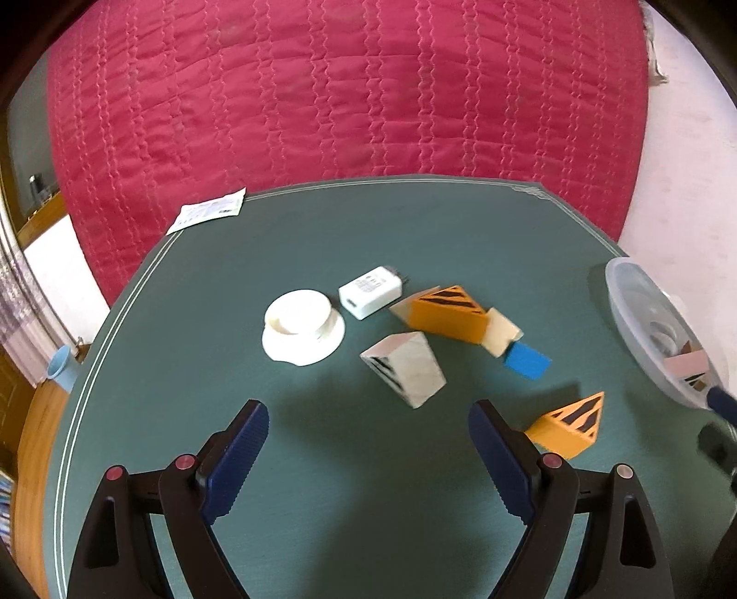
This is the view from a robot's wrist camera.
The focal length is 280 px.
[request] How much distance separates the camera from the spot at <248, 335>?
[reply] Roughly 223 mm.
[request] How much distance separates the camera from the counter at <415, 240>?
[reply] Roughly 319 mm.
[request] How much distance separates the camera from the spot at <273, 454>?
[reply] Roughly 154 mm.
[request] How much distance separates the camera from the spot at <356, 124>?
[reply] Roughly 444 mm.
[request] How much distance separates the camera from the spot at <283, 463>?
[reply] Roughly 150 mm.
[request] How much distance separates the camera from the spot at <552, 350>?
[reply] Roughly 200 mm.
